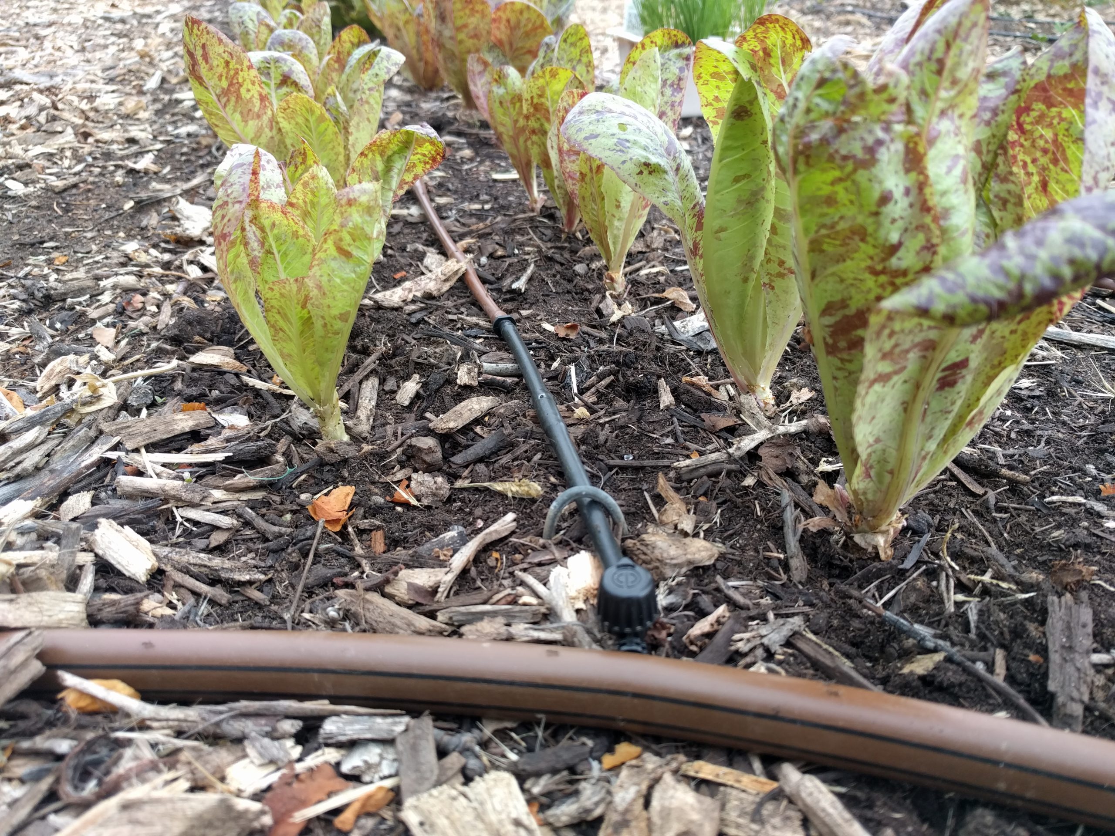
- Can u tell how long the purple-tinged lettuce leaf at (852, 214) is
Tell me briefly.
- End to end, the purple-tinged lettuce leaf at (852, 214) spans about 13.1cm.
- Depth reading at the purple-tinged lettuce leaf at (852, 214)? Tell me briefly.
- From the lens, the purple-tinged lettuce leaf at (852, 214) is about 30.1cm away.
